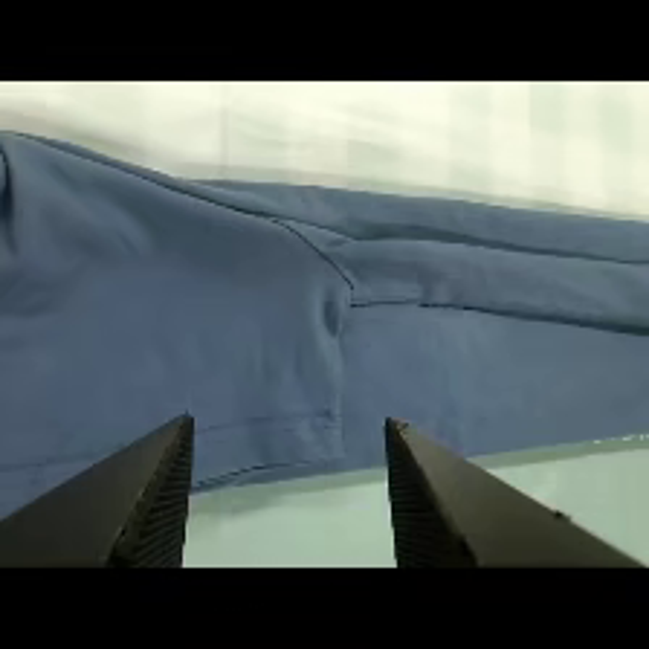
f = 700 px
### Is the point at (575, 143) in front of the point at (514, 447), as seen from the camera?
no

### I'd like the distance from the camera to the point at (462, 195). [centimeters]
44.1 cm

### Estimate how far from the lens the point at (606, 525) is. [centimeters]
47.5 cm

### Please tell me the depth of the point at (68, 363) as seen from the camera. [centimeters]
30.3 cm

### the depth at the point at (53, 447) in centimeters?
29.5 cm

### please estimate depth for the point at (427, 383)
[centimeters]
40.6 cm

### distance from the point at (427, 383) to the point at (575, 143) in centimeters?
23.2 cm

